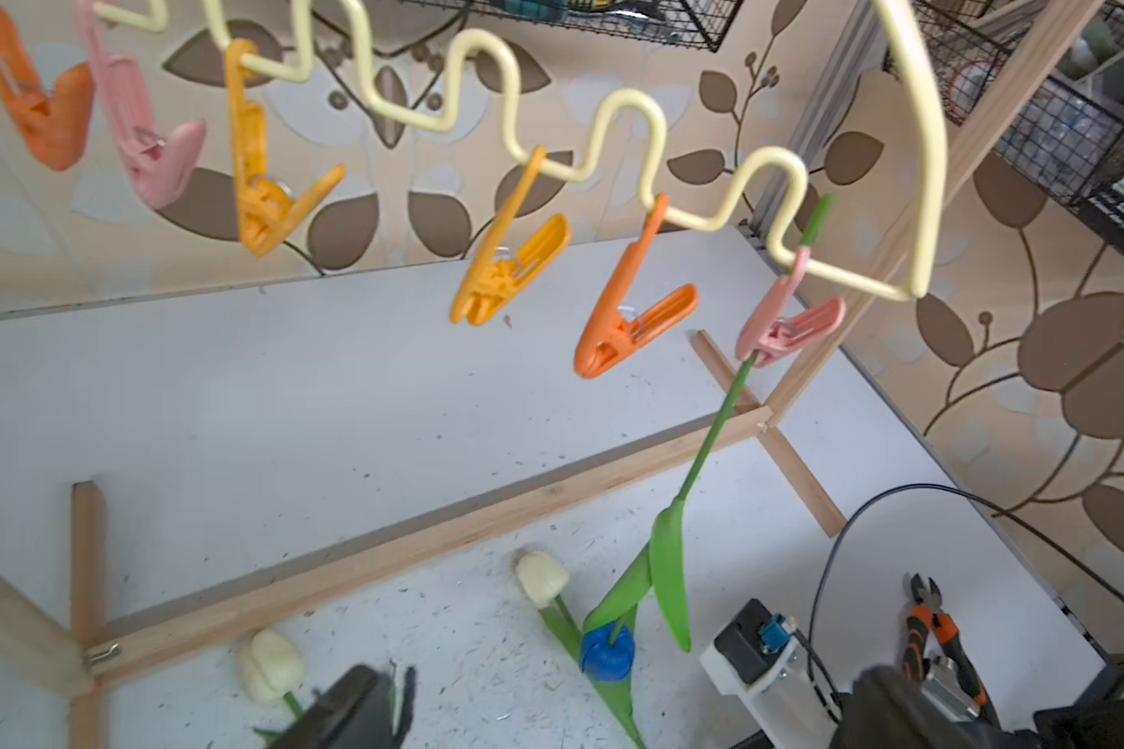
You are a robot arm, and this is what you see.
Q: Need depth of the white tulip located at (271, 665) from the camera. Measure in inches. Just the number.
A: 14.8
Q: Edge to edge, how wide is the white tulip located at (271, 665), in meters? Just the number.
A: 0.046
